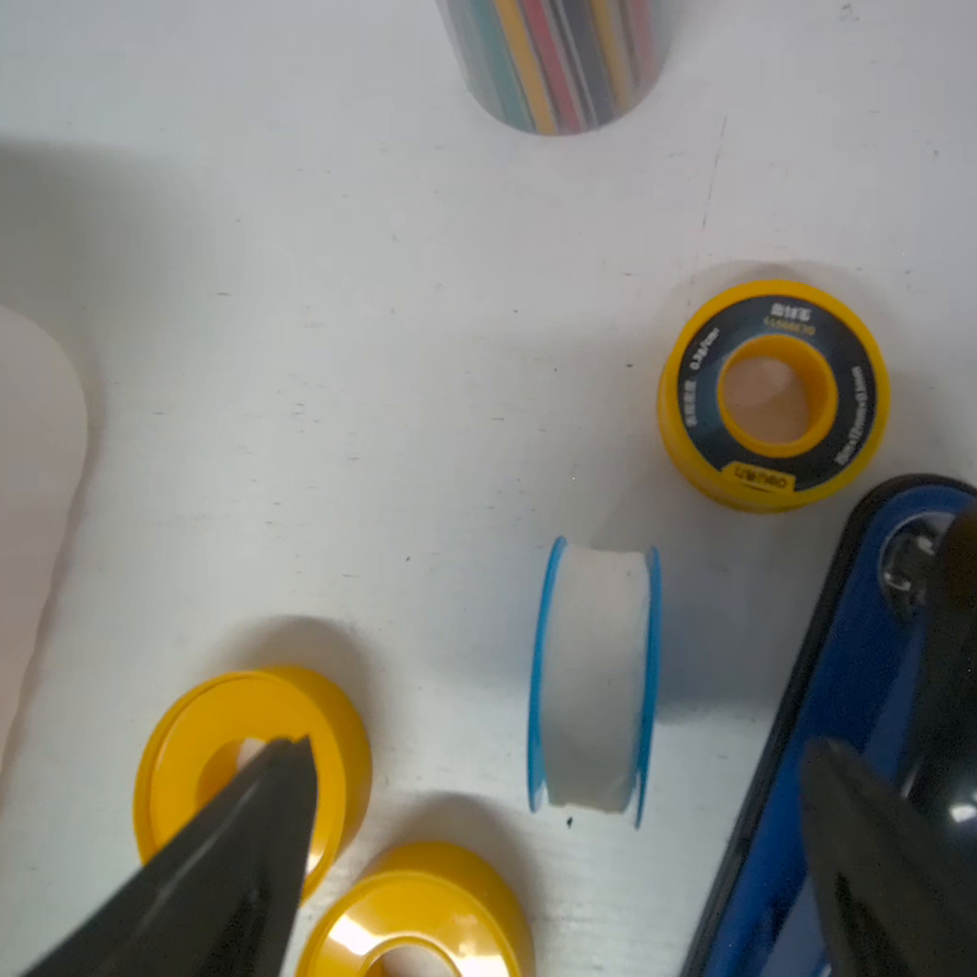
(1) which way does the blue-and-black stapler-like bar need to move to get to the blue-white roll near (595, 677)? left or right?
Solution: Left
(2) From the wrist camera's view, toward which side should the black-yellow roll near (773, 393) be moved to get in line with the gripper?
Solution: Left
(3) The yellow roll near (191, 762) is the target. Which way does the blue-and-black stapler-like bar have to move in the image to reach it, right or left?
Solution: Left
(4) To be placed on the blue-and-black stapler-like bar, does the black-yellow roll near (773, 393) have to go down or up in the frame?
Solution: Down
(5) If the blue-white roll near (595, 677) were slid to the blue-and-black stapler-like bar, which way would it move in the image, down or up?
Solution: Down
